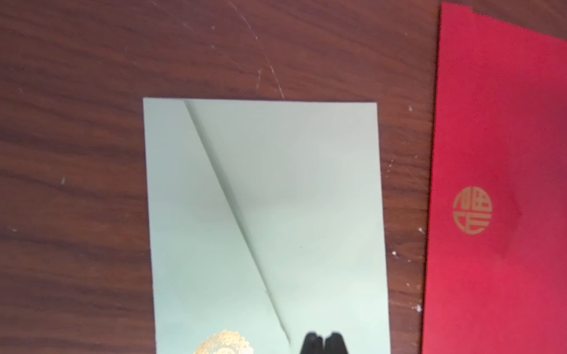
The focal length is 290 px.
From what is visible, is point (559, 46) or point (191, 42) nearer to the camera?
point (191, 42)

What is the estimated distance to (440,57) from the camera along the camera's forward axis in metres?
0.151

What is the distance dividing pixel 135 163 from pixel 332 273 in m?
0.102

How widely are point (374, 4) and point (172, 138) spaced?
120mm

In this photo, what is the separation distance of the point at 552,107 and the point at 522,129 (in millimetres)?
29

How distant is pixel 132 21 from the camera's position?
0.434 feet

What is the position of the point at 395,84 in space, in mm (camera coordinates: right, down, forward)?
(62, -47, 149)

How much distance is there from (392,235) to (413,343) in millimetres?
56

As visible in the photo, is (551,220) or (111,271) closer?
(111,271)

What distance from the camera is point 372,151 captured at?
0.479 ft

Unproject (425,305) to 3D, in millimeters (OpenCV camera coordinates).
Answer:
(78, 66, 148)

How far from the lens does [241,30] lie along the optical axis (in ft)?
0.454

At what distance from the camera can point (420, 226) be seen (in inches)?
5.93

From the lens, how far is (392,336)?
0.481 feet

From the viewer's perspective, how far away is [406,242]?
0.490 feet

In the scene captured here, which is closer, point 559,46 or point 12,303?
point 12,303

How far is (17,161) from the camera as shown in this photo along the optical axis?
0.416 ft
